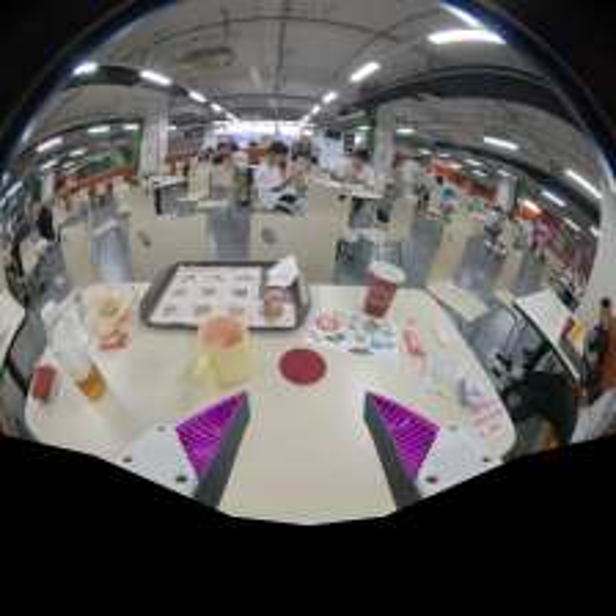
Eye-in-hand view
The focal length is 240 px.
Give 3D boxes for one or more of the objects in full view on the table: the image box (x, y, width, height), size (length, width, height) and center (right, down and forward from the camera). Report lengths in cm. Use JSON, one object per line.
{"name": "yellow mug", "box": [192, 316, 61, 69], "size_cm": [11.3, 9.5, 8.7], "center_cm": [-14.3, 8.2, 39.4]}

